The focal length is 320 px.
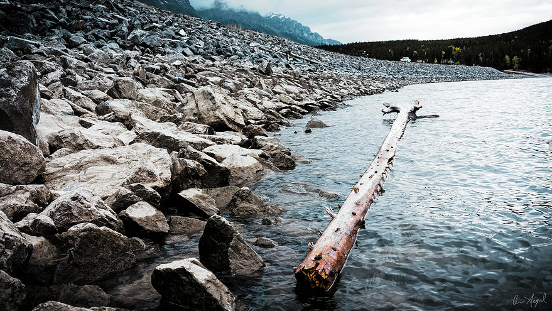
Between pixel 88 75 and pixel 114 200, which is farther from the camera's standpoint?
pixel 88 75

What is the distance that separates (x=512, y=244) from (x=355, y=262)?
2.18 m

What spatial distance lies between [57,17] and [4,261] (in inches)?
952

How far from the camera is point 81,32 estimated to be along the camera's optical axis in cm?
1975

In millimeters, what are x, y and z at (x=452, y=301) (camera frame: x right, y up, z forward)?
(1854, -1531, 3380)

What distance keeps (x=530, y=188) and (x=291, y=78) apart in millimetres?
19134

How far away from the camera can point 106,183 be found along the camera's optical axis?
5.17 m

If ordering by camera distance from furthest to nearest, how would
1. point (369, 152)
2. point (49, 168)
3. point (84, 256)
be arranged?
point (369, 152) → point (49, 168) → point (84, 256)

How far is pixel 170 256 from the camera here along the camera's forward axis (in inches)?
166

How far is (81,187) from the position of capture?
4.87 m

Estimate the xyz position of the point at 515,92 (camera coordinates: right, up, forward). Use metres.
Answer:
(20.57, 5.46, 27.62)

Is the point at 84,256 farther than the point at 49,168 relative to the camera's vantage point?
No

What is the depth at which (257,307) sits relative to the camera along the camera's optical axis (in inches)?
132

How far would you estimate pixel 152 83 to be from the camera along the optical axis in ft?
45.3

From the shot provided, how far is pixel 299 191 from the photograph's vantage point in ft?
22.4

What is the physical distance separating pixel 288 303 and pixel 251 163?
4.59m

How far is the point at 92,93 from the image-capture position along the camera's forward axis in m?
10.8

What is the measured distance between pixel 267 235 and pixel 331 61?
4043 centimetres

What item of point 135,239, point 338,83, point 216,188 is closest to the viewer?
point 135,239

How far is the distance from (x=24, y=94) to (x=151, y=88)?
7.40m

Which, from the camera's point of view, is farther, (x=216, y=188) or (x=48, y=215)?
(x=216, y=188)

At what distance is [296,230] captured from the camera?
5.06 m

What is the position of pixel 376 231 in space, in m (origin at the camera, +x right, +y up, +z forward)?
(1.54, -1.16, 4.92)
